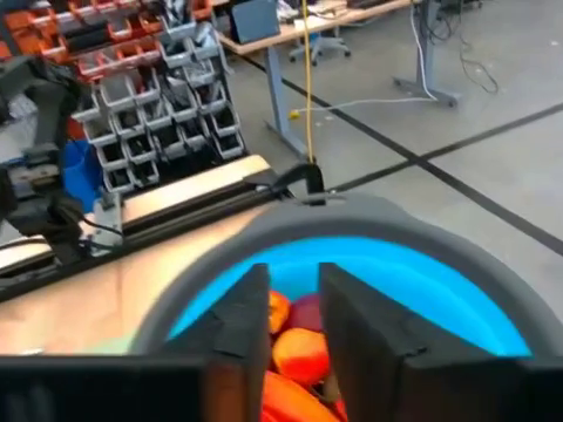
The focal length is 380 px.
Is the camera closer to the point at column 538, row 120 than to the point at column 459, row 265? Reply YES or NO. NO
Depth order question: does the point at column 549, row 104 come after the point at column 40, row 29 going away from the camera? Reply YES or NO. YES
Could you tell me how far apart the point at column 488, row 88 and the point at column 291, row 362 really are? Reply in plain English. 11.4 ft or so.
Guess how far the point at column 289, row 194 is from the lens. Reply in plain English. Depth: 2.3 ft.
